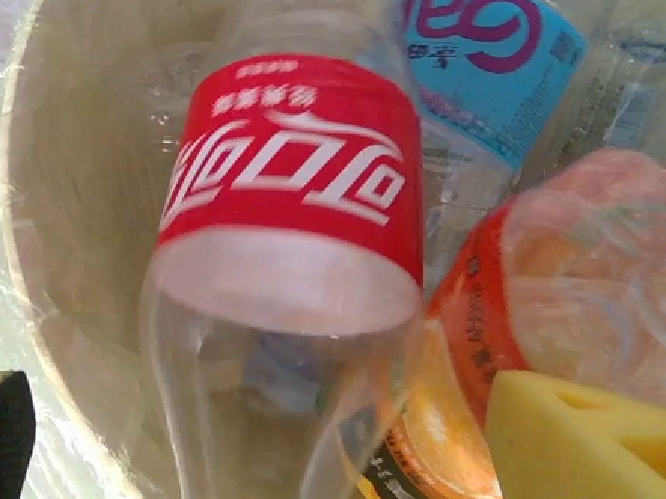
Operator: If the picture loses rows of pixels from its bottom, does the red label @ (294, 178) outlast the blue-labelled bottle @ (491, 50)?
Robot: no
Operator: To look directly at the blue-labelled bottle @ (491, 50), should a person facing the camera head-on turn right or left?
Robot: left
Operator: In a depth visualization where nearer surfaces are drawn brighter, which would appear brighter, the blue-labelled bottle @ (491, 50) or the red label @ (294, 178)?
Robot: the red label
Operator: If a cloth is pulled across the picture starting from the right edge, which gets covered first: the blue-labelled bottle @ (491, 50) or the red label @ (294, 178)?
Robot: the blue-labelled bottle
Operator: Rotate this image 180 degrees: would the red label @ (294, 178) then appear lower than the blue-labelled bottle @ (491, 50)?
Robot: no
